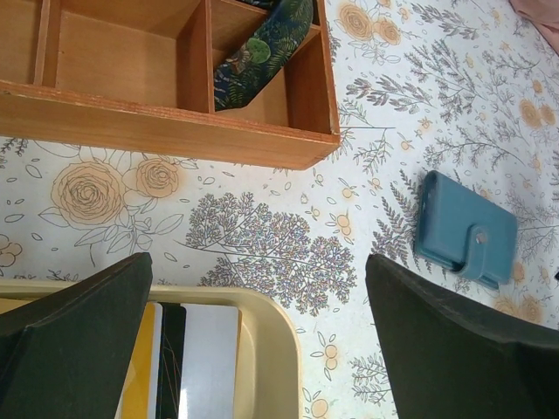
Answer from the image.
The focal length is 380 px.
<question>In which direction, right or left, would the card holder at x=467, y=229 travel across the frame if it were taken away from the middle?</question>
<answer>right</answer>
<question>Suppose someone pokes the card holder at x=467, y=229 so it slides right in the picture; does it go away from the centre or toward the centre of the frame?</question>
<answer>away from the centre</answer>
